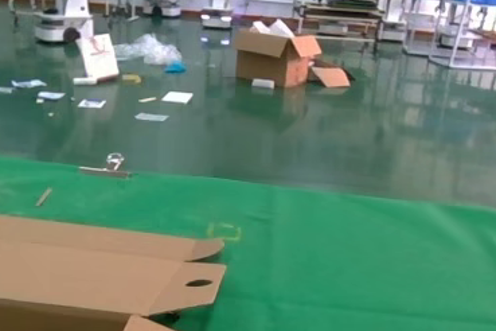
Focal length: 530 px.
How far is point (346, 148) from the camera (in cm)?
322.3
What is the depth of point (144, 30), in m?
5.779
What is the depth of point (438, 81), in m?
4.596
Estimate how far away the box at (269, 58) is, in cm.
436.7
